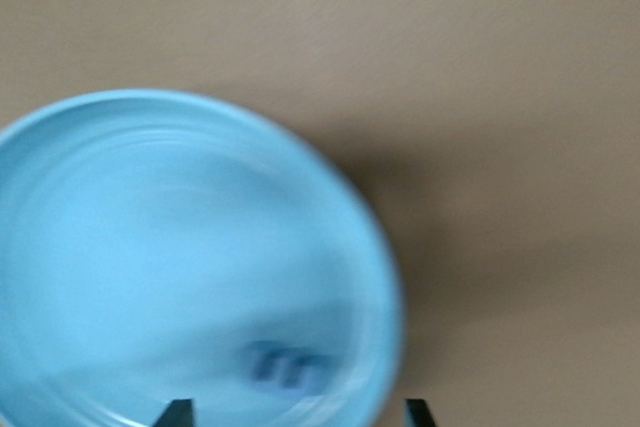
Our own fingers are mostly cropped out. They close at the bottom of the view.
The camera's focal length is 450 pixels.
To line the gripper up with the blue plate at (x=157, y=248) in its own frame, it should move 7 cm to the left and 6 cm up.
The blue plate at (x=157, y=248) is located 10 cm from the end effector's fingertips.
